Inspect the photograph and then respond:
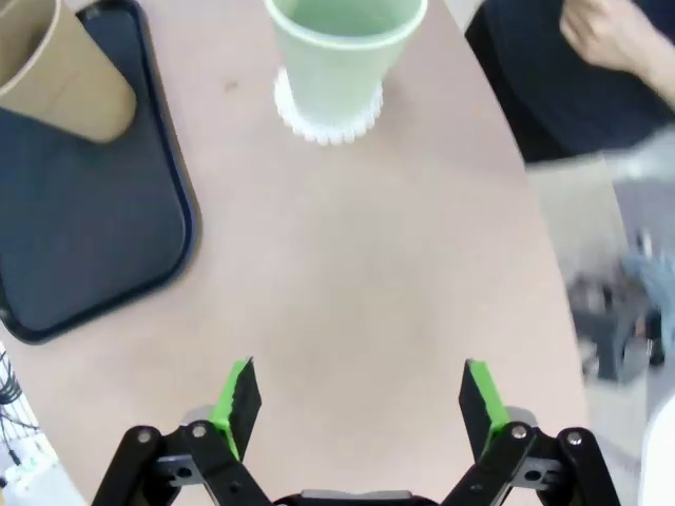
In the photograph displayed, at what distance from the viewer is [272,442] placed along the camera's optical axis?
32.8 centimetres

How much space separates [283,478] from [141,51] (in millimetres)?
450

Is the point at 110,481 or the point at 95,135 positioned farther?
the point at 95,135

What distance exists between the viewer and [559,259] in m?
1.245

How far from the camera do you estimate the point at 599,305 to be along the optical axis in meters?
0.994

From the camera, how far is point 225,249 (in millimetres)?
316

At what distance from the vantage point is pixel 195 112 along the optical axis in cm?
31.1

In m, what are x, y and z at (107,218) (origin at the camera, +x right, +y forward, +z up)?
(-0.215, 0.303, 0.043)

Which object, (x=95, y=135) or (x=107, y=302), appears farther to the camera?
(x=107, y=302)

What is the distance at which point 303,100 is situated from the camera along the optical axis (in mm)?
270

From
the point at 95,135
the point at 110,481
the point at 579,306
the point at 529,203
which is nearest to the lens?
the point at 110,481

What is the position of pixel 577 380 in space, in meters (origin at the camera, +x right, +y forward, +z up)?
(0.268, 0.353, -0.129)

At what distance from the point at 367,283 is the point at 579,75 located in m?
0.369

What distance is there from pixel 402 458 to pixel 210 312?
0.763ft

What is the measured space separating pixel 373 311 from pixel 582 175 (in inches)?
53.72

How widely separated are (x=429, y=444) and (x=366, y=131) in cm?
30.6

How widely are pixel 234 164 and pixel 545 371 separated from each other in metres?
0.370

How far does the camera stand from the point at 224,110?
0.313 meters

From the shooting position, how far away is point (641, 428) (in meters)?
1.386

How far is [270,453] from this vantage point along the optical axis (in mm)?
329

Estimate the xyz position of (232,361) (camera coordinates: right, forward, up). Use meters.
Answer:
(-0.095, 0.321, -0.085)

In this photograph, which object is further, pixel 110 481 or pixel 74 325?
pixel 74 325

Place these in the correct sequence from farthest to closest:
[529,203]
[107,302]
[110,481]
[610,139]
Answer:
1. [610,139]
2. [529,203]
3. [107,302]
4. [110,481]
